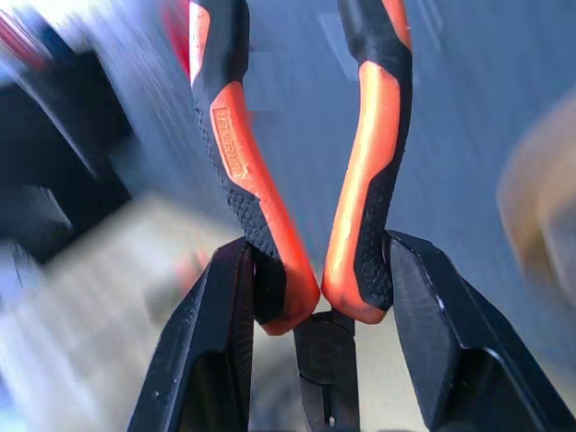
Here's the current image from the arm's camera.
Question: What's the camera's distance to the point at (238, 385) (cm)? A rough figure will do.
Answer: 7

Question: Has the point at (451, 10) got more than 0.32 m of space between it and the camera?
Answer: No.

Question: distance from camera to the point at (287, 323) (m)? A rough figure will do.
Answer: 0.09

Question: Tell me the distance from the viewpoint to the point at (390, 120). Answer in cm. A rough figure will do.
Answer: 9

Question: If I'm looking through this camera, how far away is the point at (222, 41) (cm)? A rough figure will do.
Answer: 9

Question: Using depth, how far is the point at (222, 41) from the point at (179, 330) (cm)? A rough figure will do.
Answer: 7

